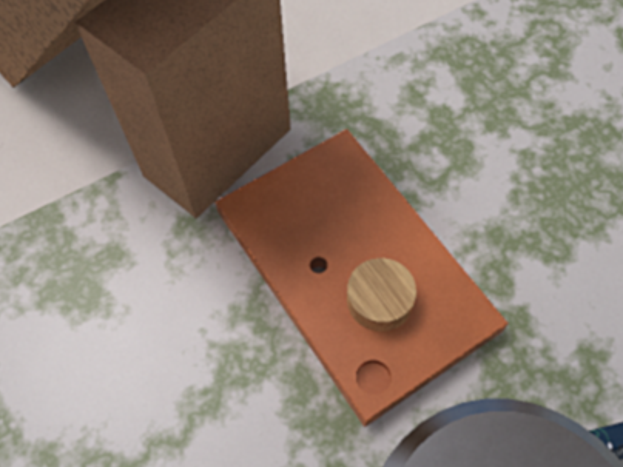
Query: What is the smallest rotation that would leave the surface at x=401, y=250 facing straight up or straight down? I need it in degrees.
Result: 0 deg.
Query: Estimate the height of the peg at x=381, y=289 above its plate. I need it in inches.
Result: 0.5 in.
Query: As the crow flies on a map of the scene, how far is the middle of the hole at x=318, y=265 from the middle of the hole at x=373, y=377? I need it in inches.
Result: 2.1 in.
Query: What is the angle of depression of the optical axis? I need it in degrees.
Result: 63 deg.
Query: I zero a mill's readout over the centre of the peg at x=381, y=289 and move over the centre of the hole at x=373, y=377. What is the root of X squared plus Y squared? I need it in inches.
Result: 1.3 in.
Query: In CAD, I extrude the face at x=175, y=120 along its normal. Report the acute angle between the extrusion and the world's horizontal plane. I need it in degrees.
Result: 0 deg.
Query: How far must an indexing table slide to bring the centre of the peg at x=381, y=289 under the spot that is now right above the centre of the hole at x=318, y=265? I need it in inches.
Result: 1.2 in.
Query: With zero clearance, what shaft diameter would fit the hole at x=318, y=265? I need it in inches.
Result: 0.3 in.
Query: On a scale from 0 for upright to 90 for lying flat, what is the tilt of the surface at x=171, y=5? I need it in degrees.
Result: 90 deg.
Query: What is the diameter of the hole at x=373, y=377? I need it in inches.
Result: 0.6 in.
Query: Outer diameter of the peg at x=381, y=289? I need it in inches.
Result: 1.1 in.
